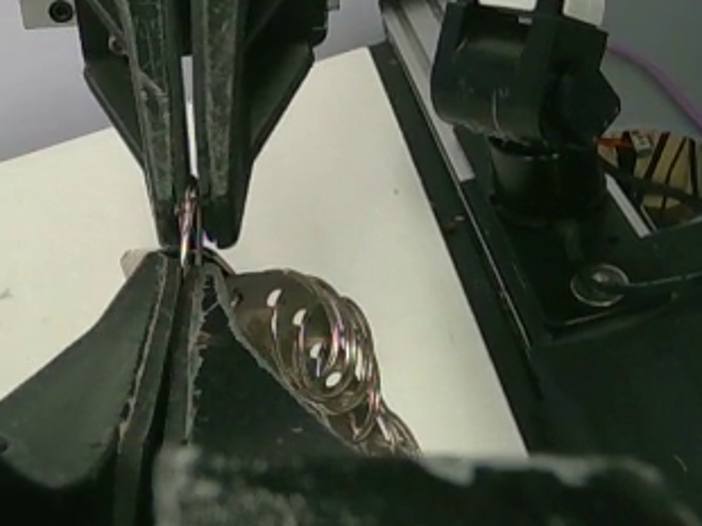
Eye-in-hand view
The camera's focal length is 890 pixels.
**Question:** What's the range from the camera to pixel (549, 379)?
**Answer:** Approx. 50.0 centimetres

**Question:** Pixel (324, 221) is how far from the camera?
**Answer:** Approx. 62.3 centimetres

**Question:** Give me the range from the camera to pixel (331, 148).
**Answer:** Approx. 67.9 centimetres

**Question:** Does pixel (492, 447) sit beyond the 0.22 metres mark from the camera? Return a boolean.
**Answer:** True

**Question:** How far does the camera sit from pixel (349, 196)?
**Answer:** Approx. 63.7 centimetres

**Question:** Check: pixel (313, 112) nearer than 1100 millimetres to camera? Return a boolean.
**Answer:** True

